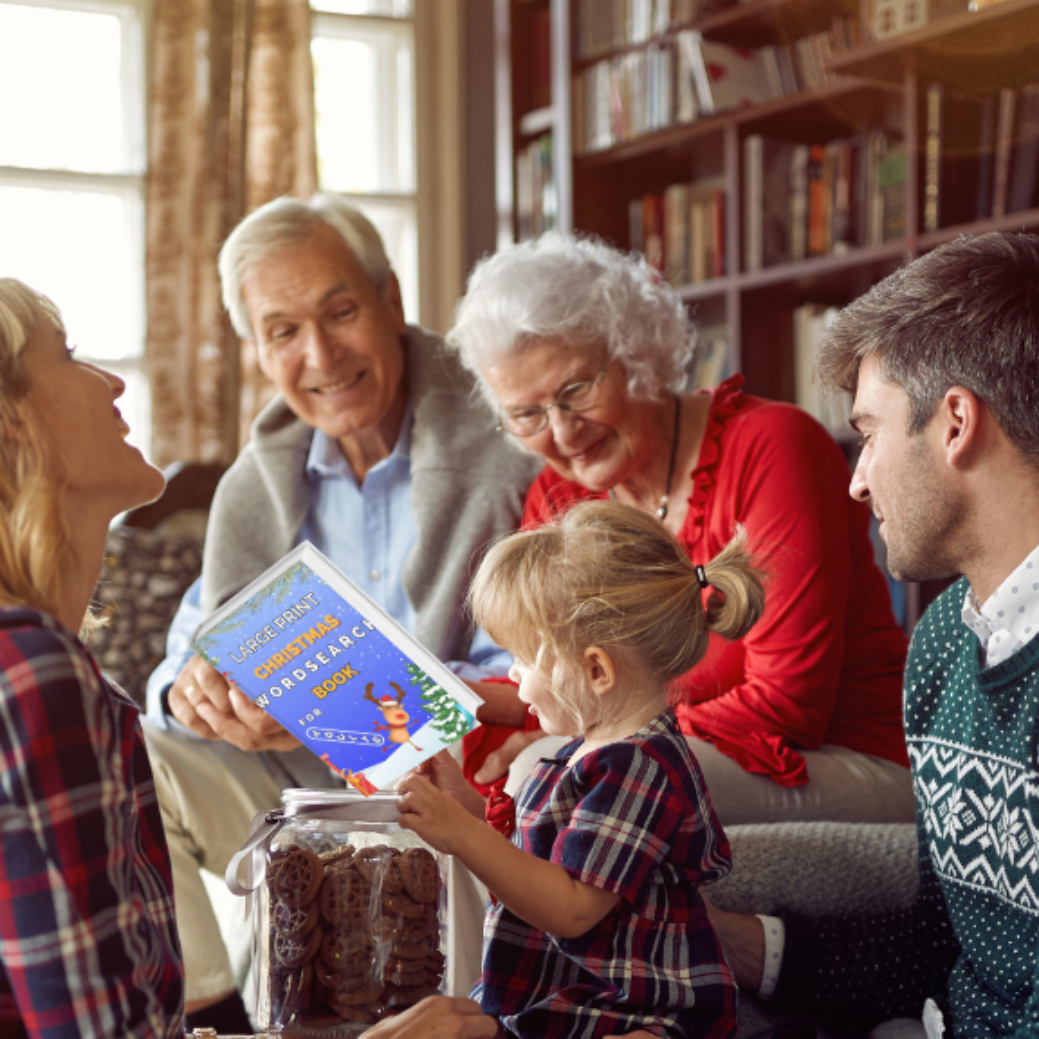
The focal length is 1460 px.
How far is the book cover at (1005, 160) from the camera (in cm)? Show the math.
Opposite edges: (1008, 88), (1000, 217)
Physical size: about 25.6 cm
Size in the image = sqrt((1008 - 1000)^2 + (217 - 88)^2) = 129 px
Depth = focal length * physical size / size in the image = 1460 * 25.6 / 129 = 289.7 cm
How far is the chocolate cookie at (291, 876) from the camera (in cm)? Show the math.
Opposite edges: (294, 844), (295, 909)
Physical size: about 6.5 cm
Size in the image = sqrt((295 - 294)^2 + (909 - 844)^2) = 65 px
Depth = focal length * physical size / size in the image = 1460 * 6.5 / 65 = 146.0 cm
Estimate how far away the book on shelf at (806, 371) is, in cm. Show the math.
Opposite edges: (818, 306), (837, 439)
Physical size: about 31.5 cm
Size in the image = sqrt((837 - 818)^2 + (439 - 306)^2) = 134 px
Depth = focal length * physical size / size in the image = 1460 * 31.5 / 134 = 343.2 cm
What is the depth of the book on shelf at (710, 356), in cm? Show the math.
Opposite edges: (709, 326), (709, 388)
Physical size: about 15.6 cm
Size in the image = 388 - 326 = 62 px
Depth = focal length * physical size / size in the image = 1460 * 15.6 / 62 = 367.4 cm
